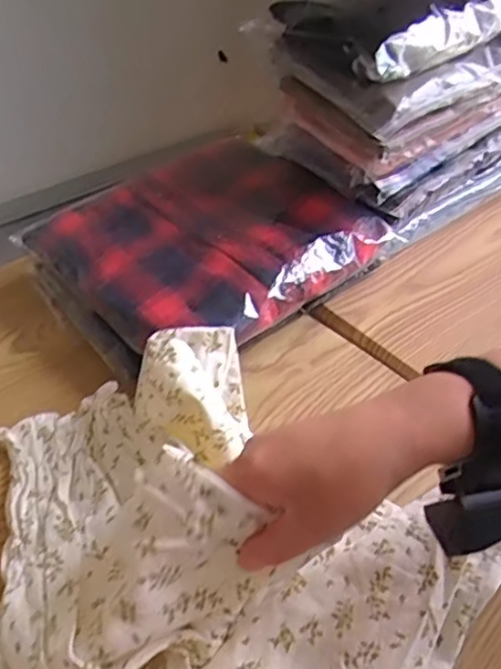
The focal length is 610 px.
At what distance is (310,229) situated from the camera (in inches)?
22.61

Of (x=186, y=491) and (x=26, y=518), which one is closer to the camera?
(x=186, y=491)

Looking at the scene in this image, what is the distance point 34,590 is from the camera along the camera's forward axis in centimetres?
36.2

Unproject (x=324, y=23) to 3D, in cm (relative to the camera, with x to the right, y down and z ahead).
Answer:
(6.5, -27.5, 54.0)

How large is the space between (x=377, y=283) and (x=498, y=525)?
12.97 inches

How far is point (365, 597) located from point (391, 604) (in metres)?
0.02

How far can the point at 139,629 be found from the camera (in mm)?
311

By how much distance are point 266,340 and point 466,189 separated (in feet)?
1.01

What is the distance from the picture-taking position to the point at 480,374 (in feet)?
1.02

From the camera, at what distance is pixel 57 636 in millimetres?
325

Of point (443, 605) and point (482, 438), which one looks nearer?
point (482, 438)

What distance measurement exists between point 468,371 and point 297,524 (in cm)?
11.7

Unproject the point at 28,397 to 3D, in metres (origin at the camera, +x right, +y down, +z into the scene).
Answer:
(-0.185, 0.053, 0.515)

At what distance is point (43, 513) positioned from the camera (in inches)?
16.48

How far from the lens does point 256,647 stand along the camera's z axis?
0.34 m

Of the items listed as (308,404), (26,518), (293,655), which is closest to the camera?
(293,655)

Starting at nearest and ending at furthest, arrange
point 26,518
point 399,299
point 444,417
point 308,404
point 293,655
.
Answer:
point 444,417
point 293,655
point 26,518
point 308,404
point 399,299

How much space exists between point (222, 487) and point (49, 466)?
0.20m

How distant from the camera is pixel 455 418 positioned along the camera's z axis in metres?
0.30

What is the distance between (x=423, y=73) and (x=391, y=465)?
39.3 cm

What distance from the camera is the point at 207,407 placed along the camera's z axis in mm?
397

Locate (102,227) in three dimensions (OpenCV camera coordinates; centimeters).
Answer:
(-13.9, -10.0, 58.0)

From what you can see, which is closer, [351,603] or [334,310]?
[351,603]
